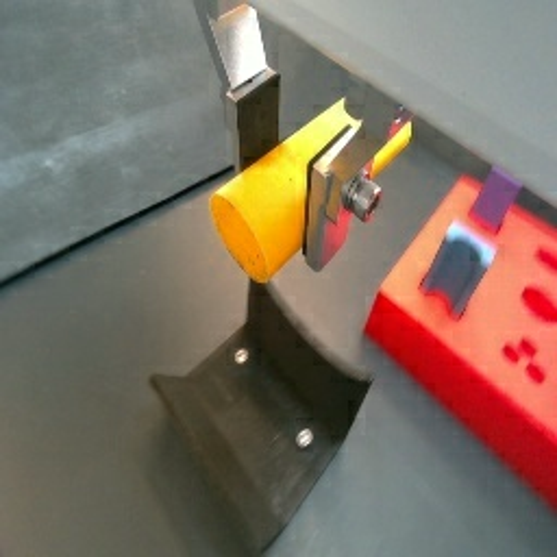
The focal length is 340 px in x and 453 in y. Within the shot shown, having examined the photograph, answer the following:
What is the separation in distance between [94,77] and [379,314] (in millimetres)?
362

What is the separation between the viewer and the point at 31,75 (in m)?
0.34

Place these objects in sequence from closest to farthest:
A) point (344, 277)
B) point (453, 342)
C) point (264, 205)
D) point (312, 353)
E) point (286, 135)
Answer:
point (264, 205)
point (312, 353)
point (453, 342)
point (344, 277)
point (286, 135)

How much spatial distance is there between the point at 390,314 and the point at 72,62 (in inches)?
15.23

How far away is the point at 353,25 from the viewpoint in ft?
0.24

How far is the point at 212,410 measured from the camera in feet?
0.91

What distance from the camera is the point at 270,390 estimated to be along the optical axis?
29.1cm

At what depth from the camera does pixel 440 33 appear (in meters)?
0.06

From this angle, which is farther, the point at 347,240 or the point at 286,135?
the point at 286,135

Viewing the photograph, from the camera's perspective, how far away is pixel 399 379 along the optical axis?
323mm

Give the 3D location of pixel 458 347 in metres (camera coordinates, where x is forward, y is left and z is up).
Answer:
(0.288, -0.158, -0.044)

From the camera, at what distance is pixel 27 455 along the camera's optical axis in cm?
24.6

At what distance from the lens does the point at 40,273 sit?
0.34 metres

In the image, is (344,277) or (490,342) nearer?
(490,342)

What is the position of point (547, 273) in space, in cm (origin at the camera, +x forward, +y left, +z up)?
(35.9, -29.3, 0.4)

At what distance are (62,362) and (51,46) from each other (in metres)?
0.25

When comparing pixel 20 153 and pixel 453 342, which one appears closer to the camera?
pixel 453 342

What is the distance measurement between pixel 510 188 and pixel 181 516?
397 millimetres

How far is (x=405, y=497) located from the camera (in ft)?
0.87

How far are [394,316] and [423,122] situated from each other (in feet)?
1.19

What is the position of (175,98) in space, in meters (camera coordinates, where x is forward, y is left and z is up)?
(0.427, 0.123, 0.170)

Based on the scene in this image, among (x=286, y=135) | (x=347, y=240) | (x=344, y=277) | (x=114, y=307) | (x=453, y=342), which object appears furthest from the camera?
(x=286, y=135)

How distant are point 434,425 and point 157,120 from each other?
390 mm
